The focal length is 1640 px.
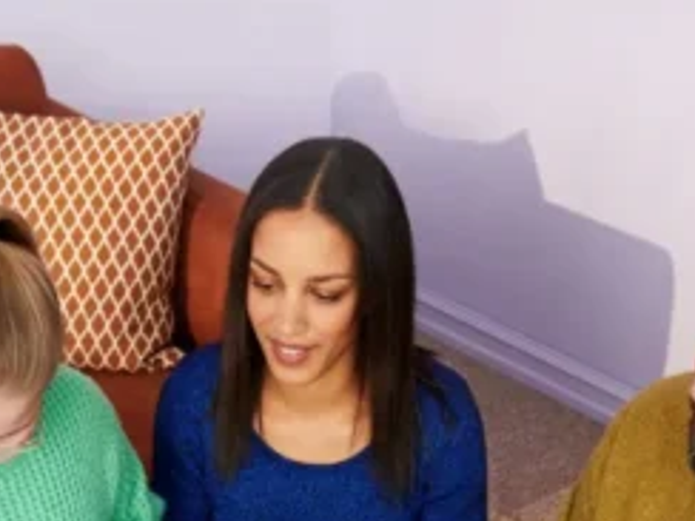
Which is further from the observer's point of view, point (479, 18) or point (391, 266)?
point (479, 18)

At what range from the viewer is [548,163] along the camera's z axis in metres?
3.68

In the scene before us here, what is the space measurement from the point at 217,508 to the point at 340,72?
2.14 metres

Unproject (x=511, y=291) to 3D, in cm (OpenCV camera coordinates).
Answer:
(38, 7, 386)

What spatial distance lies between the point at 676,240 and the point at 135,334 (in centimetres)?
125

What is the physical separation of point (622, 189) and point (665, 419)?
173 cm

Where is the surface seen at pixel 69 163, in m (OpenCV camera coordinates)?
(-0.48, -0.17, 2.82)

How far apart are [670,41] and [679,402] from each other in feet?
5.35

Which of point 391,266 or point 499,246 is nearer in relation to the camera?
point 391,266

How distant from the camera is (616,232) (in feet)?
11.8

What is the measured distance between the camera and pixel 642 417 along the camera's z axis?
1883 millimetres

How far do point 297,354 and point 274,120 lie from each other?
2.18 meters

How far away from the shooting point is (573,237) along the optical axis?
3689 mm

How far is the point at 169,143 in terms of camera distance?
2852mm

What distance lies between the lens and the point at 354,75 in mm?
3985

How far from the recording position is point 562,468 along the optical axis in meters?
3.51

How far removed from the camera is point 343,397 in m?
1.97

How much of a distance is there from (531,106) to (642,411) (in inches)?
72.6

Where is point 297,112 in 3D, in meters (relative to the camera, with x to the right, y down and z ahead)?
(-0.12, -0.36, 4.03)

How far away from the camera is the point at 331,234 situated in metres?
1.85
